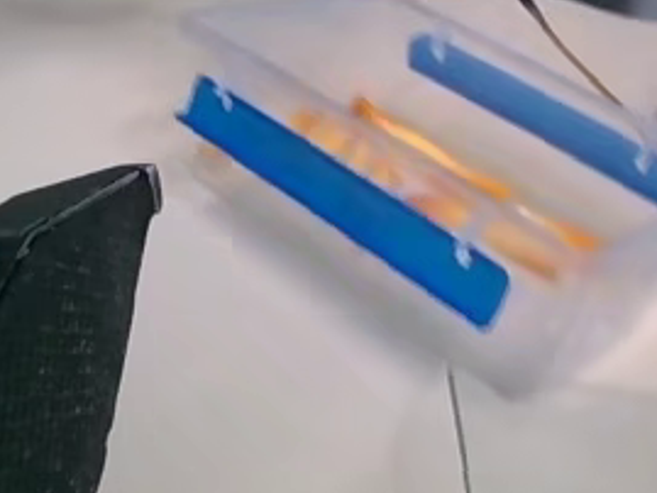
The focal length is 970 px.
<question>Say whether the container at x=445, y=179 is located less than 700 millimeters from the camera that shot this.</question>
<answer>Yes.</answer>
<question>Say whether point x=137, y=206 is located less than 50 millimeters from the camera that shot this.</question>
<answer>No.</answer>
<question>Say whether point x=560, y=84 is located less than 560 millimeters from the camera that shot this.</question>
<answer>Yes.</answer>
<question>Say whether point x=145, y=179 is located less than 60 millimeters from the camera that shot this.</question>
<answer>No.</answer>
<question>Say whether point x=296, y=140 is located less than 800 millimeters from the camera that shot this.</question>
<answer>Yes.</answer>
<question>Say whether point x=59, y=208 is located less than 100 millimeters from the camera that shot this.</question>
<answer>Yes.</answer>
